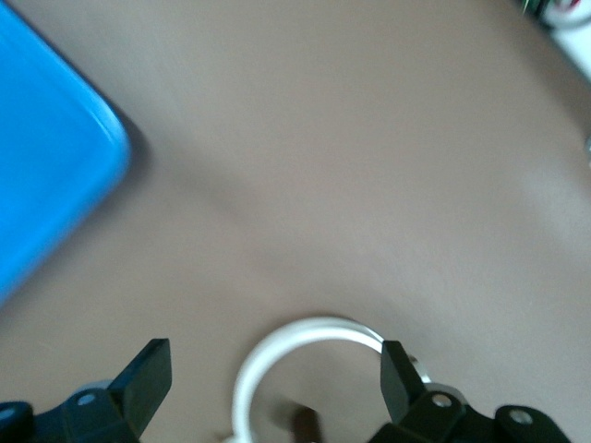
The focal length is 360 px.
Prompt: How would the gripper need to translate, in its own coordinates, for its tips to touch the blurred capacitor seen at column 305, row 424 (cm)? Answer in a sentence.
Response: Move the gripper 1.6 cm to the right, 13.7 cm down and 15.5 cm forward.

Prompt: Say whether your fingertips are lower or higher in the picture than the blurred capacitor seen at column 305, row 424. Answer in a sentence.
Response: The fingertips are higher in the picture.

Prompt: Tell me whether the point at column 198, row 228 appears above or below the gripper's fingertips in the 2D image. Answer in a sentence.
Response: In the 2D image, the point at column 198, row 228 is above the gripper's fingertips.

